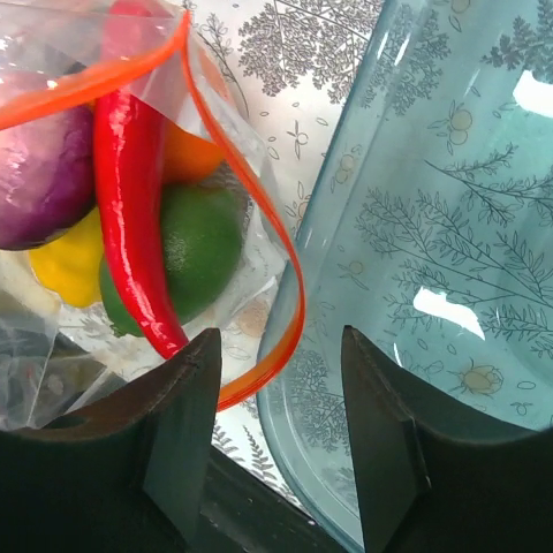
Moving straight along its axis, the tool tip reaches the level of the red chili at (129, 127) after 79 mm.
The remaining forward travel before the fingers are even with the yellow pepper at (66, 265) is 88 mm.
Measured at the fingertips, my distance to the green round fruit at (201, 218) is 94 mm.
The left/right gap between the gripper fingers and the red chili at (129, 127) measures 60 mm left.
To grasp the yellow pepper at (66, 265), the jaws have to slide left.
